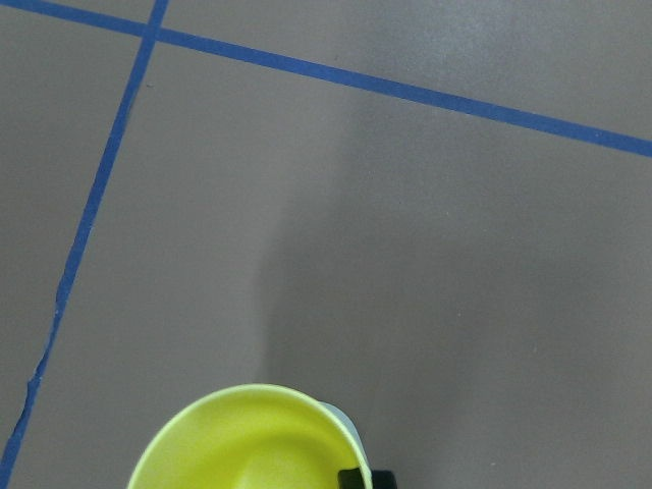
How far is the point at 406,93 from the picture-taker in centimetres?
31.4

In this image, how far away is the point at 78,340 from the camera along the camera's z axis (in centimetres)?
32.0

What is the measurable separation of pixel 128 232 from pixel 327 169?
0.143 m

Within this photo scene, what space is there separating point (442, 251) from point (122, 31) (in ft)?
0.902

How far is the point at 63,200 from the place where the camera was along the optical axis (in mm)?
330

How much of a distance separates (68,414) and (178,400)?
77 millimetres

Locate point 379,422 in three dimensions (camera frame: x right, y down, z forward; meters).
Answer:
(0.034, 0.113, 0.296)

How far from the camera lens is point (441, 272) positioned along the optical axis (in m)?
0.301

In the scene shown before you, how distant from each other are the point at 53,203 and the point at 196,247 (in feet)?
0.359

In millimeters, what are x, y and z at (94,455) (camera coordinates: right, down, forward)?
(-154, 142, 312)

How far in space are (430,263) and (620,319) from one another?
0.394ft

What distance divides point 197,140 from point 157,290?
107mm

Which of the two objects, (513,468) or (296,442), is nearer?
(296,442)

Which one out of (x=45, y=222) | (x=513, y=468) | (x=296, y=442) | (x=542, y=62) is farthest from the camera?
(x=45, y=222)

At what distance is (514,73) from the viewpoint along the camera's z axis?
1.012 feet

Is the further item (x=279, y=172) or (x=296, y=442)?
(x=279, y=172)

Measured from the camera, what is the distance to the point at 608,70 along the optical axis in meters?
0.303

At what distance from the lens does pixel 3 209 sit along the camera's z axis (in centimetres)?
33.4

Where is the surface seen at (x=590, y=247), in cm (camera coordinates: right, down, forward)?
(16.5, 0.3, 29.4)

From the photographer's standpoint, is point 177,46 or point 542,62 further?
point 177,46

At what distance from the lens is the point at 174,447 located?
17.9 cm

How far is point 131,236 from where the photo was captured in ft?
1.060

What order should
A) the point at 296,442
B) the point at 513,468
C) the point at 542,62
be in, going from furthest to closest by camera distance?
1. the point at 542,62
2. the point at 513,468
3. the point at 296,442
